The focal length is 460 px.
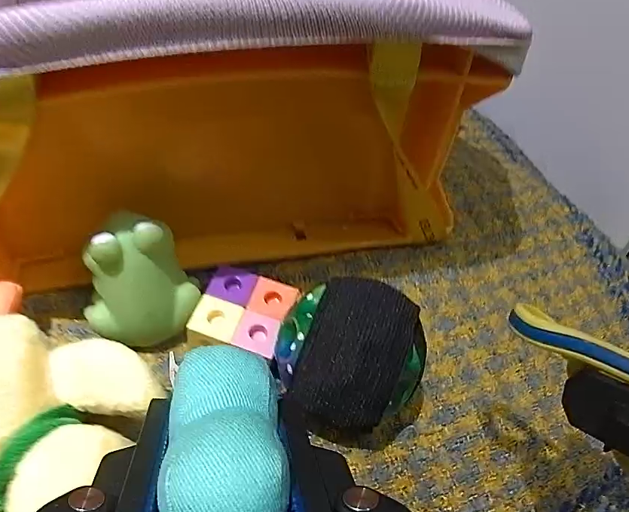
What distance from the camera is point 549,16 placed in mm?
290

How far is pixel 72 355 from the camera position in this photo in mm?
149

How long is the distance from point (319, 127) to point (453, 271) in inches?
4.52

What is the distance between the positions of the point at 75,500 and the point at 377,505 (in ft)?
0.180

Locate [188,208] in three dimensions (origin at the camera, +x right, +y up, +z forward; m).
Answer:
(-0.060, 0.023, 0.215)

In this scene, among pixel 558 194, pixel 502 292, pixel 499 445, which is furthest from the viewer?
pixel 558 194

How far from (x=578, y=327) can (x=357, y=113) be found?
0.593ft

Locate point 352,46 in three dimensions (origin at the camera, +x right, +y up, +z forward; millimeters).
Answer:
(18, 80, 164)

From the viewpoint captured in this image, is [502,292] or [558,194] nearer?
[502,292]

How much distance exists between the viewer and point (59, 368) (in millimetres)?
144

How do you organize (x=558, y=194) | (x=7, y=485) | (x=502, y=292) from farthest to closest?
(x=558, y=194), (x=502, y=292), (x=7, y=485)

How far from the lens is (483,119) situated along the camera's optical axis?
386 mm

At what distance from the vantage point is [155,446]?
86 mm

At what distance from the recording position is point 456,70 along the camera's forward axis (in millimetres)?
177

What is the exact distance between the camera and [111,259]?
0.173 m

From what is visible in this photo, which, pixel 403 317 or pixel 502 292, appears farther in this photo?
pixel 502 292

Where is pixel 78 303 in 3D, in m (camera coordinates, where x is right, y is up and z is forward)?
(-0.115, -0.022, 0.204)

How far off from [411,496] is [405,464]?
15mm

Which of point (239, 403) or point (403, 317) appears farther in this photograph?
point (403, 317)

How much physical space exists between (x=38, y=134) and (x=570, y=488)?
282 millimetres

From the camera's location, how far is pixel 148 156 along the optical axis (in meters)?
0.183

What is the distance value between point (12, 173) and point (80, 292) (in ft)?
0.257

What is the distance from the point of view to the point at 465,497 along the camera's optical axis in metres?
0.171
